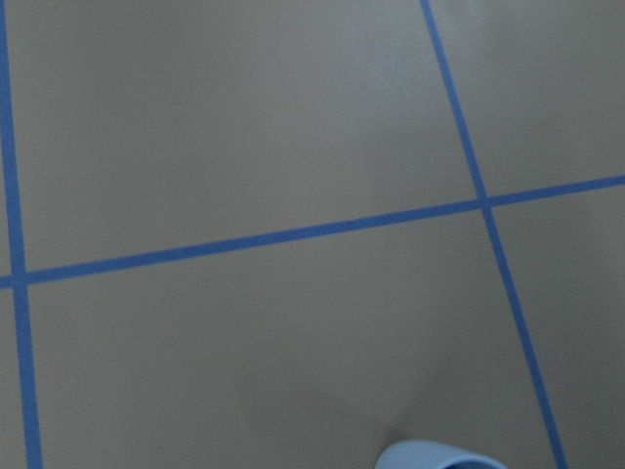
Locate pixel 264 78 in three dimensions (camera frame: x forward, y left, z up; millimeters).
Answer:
(418, 45, 146)

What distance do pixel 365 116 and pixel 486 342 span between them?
0.233 metres

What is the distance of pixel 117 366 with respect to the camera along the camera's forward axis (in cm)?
34.2

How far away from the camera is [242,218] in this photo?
1.263 feet

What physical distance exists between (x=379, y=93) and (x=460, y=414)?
0.981ft

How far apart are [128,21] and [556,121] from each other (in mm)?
426

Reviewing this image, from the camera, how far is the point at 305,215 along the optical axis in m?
0.396

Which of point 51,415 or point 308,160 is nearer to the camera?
point 51,415

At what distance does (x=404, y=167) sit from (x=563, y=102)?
0.198 m

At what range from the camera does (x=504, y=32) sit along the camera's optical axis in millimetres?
482

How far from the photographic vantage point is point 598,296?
1.397ft

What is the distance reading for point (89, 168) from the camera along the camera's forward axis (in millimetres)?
371

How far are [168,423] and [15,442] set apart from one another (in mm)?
105

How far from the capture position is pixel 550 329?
0.413m

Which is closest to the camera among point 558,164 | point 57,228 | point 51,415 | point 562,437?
point 51,415

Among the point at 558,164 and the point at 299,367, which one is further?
the point at 558,164

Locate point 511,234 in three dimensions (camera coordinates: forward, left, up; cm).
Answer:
(42.9, -18.7, 0.3)

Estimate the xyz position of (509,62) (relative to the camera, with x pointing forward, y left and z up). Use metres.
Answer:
(0.474, -0.205, 0.183)

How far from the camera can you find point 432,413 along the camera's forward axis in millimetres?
377

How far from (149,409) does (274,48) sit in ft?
1.084

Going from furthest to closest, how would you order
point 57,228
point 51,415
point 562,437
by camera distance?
point 562,437 → point 57,228 → point 51,415

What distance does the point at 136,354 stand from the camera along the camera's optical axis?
346 mm

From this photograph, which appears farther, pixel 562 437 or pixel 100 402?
pixel 562 437
